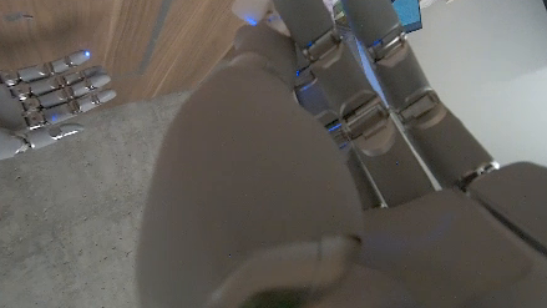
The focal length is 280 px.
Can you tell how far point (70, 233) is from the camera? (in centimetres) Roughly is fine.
about 80 cm
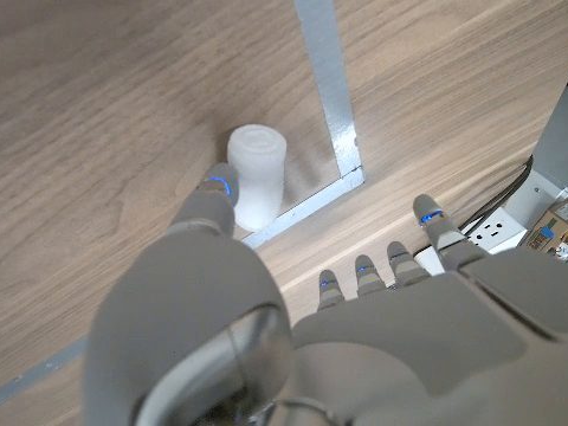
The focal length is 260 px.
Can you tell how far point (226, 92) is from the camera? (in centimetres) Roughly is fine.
about 14 cm
